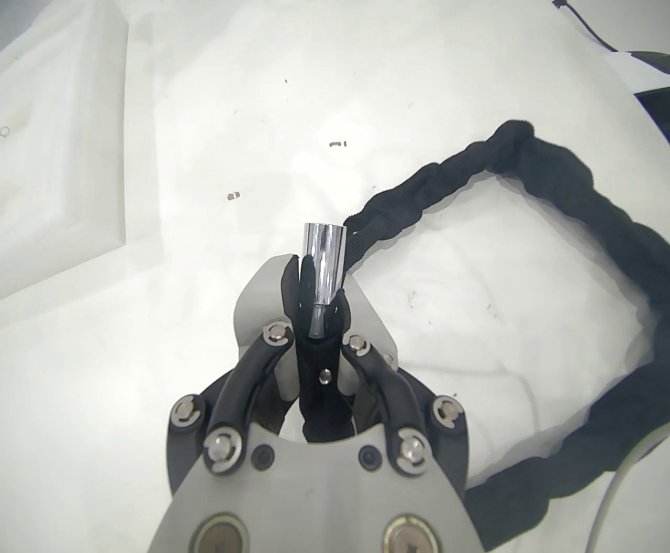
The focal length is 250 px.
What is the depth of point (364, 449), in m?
0.060
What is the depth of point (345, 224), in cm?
14.6
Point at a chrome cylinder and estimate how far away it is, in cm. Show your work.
Location: (324, 242)
Edge pixels: (317, 337), (325, 224)
Apparent size = √((325 − 317)² + (337 − 224)²) = 113 px
Actual size ≈ 4.9 cm
Depth = focal length × actual size ÷ apparent size = 250 × 4.9 ÷ 113 = 10.8 cm
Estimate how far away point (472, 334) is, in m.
0.128
